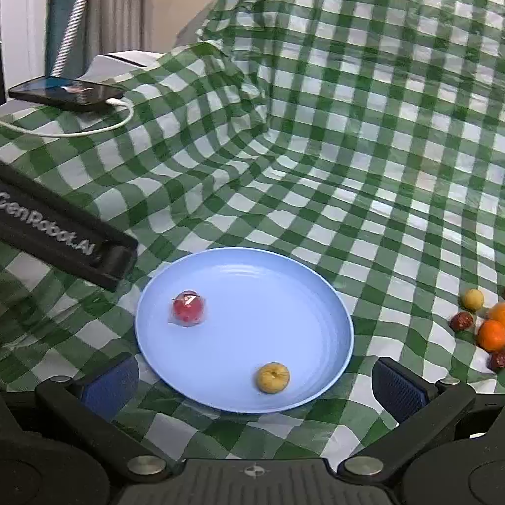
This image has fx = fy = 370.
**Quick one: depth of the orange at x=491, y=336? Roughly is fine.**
Approx. 350 millimeters.

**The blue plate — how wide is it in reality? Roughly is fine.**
Approx. 198 millimeters.

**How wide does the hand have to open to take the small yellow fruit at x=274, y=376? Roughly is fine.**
Approx. 27 millimeters.

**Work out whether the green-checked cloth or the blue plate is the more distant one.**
The green-checked cloth.

